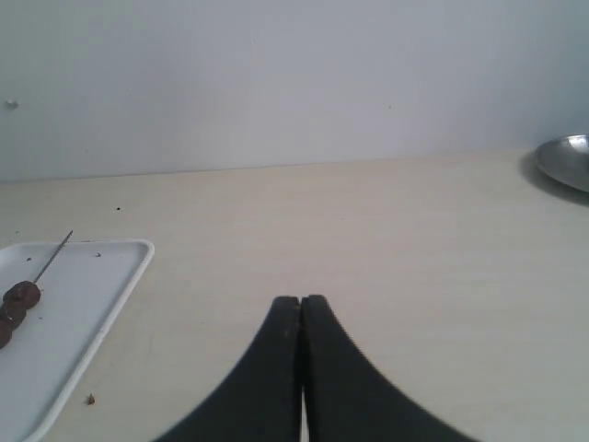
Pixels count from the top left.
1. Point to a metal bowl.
(566, 161)
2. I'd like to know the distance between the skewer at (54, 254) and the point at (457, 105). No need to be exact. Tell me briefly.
Measured point to point, the skewer at (54, 254) and the point at (457, 105) are 53 centimetres apart.
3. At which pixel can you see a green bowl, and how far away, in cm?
I can't find the green bowl in this picture.
